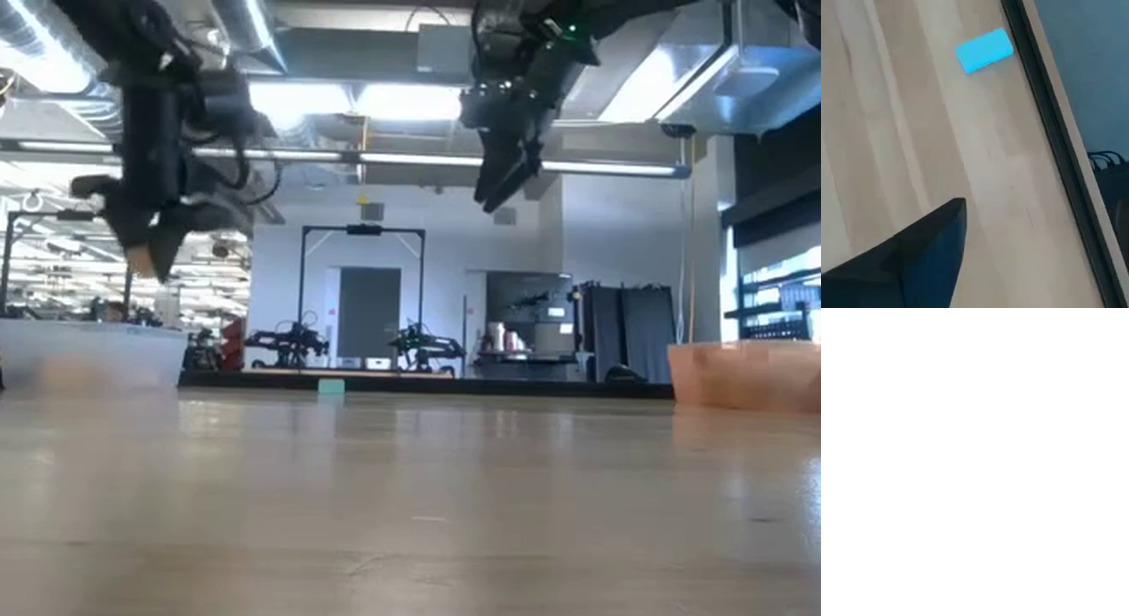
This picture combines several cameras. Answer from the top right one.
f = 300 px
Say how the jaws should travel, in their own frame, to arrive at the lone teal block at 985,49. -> Left: 3.8 cm; up: 5.9 cm; forward: 27.1 cm.
